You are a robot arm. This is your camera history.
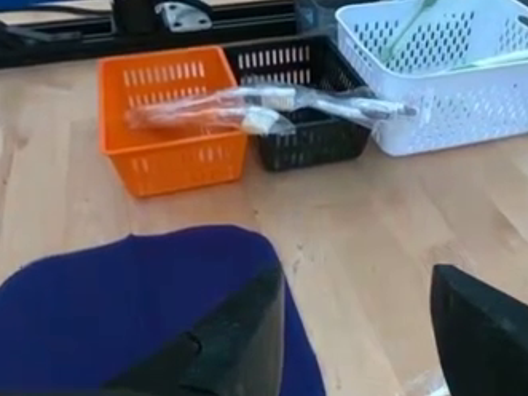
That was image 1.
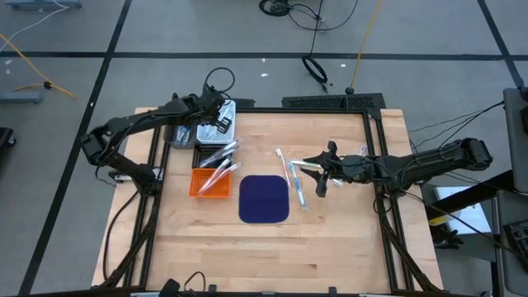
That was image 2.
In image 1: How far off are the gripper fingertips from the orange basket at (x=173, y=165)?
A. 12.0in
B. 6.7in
A. 12.0in
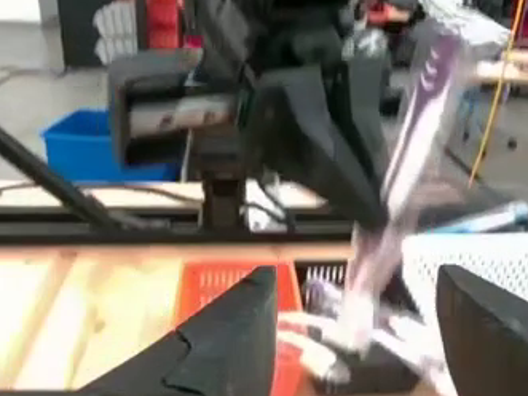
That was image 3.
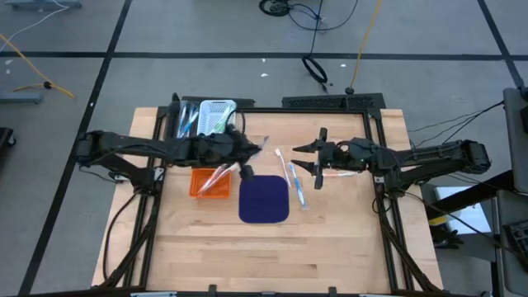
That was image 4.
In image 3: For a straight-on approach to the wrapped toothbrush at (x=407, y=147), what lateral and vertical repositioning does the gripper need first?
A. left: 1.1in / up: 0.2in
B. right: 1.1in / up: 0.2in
B. right: 1.1in / up: 0.2in
